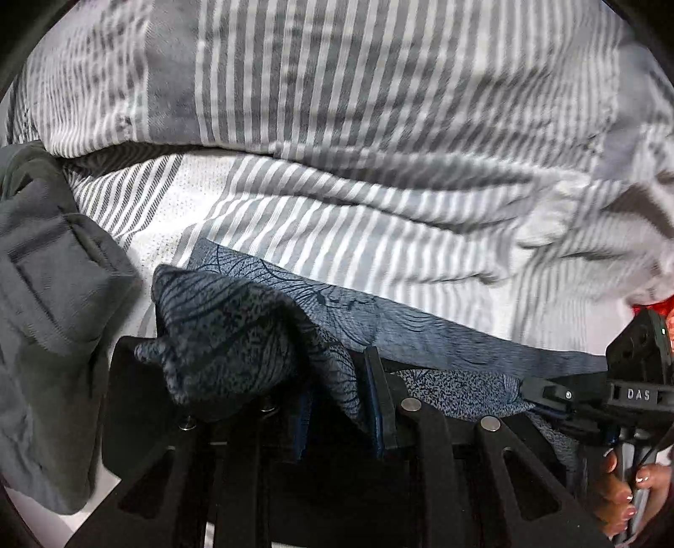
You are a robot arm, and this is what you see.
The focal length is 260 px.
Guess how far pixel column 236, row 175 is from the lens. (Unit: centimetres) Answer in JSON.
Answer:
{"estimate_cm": 20.3}
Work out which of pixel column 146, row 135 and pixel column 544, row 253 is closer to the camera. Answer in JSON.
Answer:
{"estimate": "pixel column 146, row 135"}
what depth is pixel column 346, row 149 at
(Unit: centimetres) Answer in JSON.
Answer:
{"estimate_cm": 19.2}
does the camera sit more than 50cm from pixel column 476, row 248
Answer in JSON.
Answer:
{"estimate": false}
